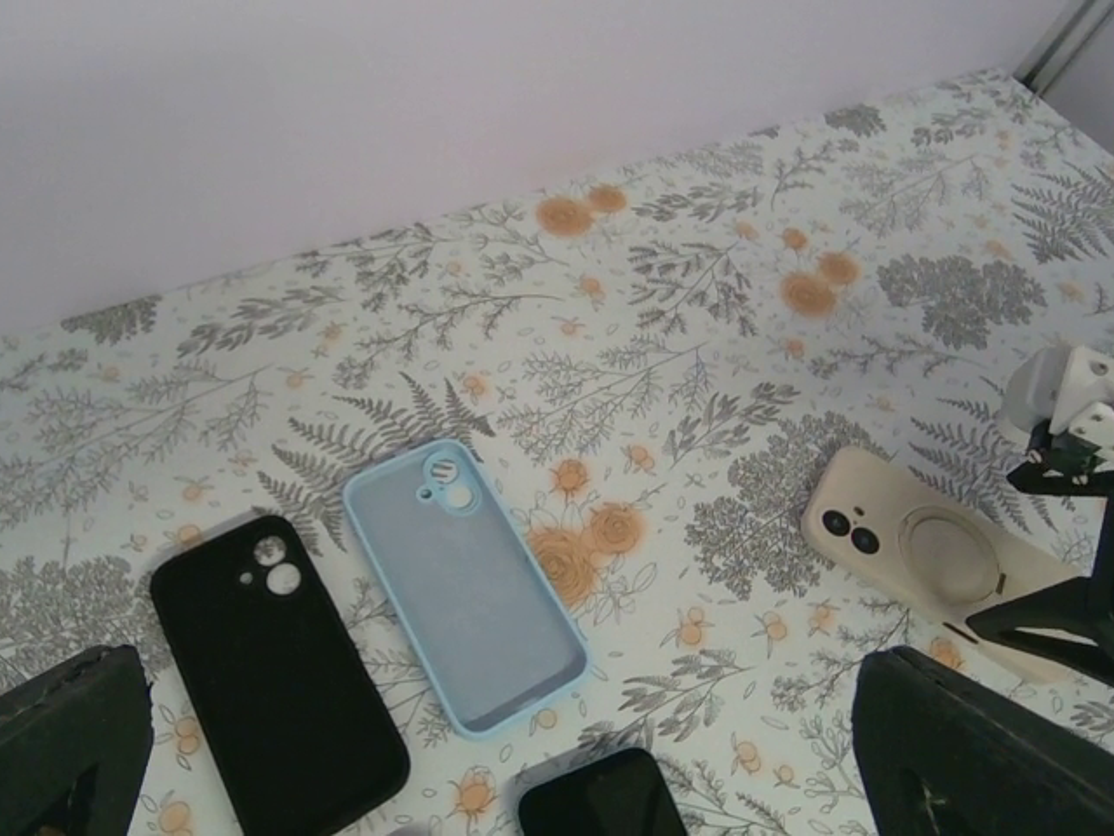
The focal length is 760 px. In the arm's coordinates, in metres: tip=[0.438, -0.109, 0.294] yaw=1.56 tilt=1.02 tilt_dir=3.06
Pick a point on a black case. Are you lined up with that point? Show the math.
Black case: at (308, 749)
Where the gripper would land if it went straight down: below the image
Gap right in the image ~ -0.060 m
Gap up in the image ~ 0.037 m
Image right, in the arm's axes = (cos(yaw), sin(yaw)) = (cos(1.56), sin(1.56)) = (0.011, 1.000)
Image up, in the arm's axes = (-sin(yaw), cos(yaw)) = (-1.000, 0.011)
Move = gap right * image right + gap up * image up = -0.060 * (0.011, 1.000) + 0.037 * (-1.000, 0.011) = (-0.038, -0.060) m
Target = tip + move = (0.438, -0.109) + (-0.038, -0.060) = (0.400, -0.169) m
Length of the move = sqrt((-0.038)**2 + (-0.060)**2) = 0.071 m
Lined up (within 0.02 m)? 0.071 >= 0.02, so no
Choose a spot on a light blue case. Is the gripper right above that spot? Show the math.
Light blue case: at (483, 617)
Where the gripper would land if it went straight down: below the image
Gap right in the image ~ 0.019 m
Gap up in the image ~ 0.102 m
Image right, in the arm's axes = (cos(yaw), sin(yaw)) = (cos(1.56), sin(1.56)) = (0.011, 1.000)
Image up, in the arm's axes = (-sin(yaw), cos(yaw)) = (-1.000, 0.011)
Move = gap right * image right + gap up * image up = 0.019 * (0.011, 1.000) + 0.102 * (-1.000, 0.011) = (-0.102, 0.020) m
Target = tip + move = (0.438, -0.109) + (-0.102, 0.020) = (0.336, -0.089) m
Length of the move = sqrt((-0.102)**2 + 0.020**2) = 0.104 m
Lined up (within 0.02 m)? 0.104 >= 0.02, so no
